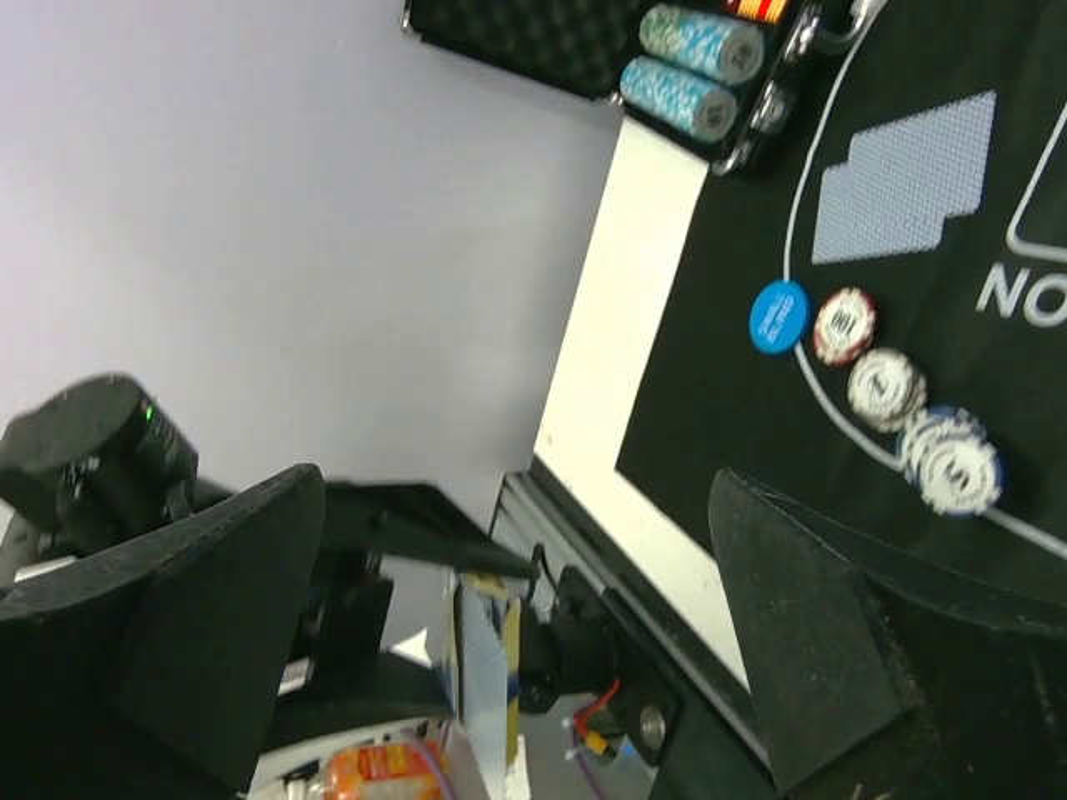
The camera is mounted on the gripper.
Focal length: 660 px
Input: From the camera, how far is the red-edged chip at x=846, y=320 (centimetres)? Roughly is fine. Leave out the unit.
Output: 40
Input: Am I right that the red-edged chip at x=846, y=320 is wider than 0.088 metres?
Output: No.
